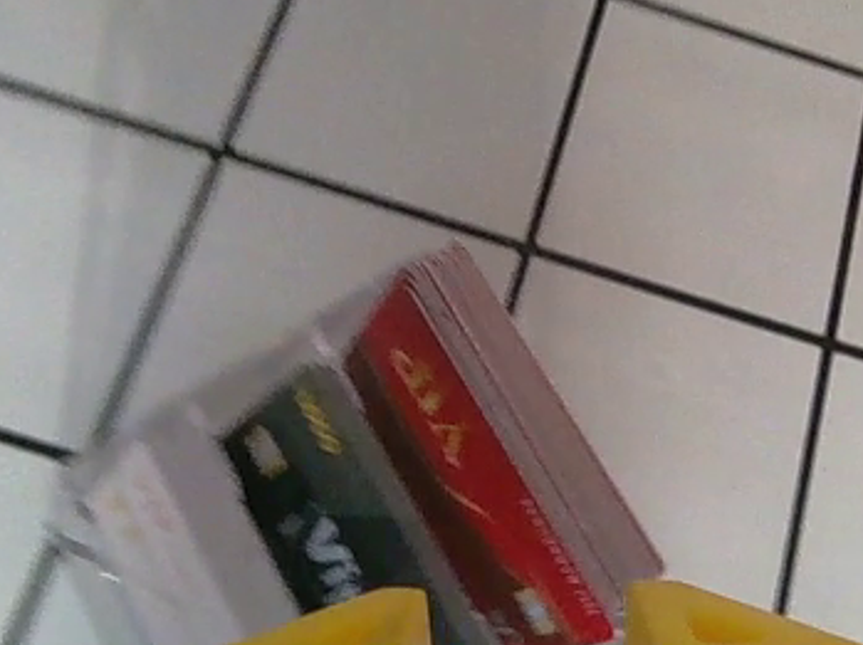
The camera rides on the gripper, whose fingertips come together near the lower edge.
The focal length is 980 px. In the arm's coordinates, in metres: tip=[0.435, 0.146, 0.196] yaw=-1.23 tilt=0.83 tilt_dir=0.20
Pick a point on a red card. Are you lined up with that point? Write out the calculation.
Red card: pixel (480, 502)
Going straight down, the gripper lands at: (422, 639)
Gap right in the picture ≈ 0.008 m
Gap up in the picture ≈ 0.028 m
Picture right, in the arm's axes = (cos(yaw), sin(yaw)) = (cos(-1.23), sin(-1.23)) = (0.334, -0.942)
Picture up, in the arm's axes = (-sin(yaw), cos(yaw)) = (0.942, 0.334)
Move = gap right × picture right + gap up × picture up = 0.008 × (0.334, -0.942) + 0.028 × (0.942, 0.334) = (0.029, 0.002) m
New position = tip + move = (0.435, 0.146) + (0.029, 0.002) = (0.464, 0.148) m
Length of the move = √(0.029² + 0.002²) = 0.029 m
Lined up (within 0.02 m)? 0.029 ≥ 0.02, so no
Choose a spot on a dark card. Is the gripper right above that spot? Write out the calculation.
Dark card: pixel (320, 527)
Going straight down, the gripper lands at: (422, 639)
Gap right in the picture ≈ -0.026 m
Gap up in the picture ≈ 0.024 m
Picture right, in the arm's axes = (cos(yaw), sin(yaw)) = (cos(-1.23), sin(-1.23)) = (0.334, -0.942)
Picture up, in the arm's axes = (-sin(yaw), cos(yaw)) = (0.942, 0.334)
Move = gap right × picture right + gap up × picture up = -0.026 × (0.334, -0.942) + 0.024 × (0.942, 0.334) = (0.014, 0.033) m
New position = tip + move = (0.435, 0.146) + (0.014, 0.033) = (0.449, 0.179) m
Length of the move = √(0.014² + 0.033²) = 0.036 m
Lined up (within 0.02 m)? 0.036 ≥ 0.02, so no
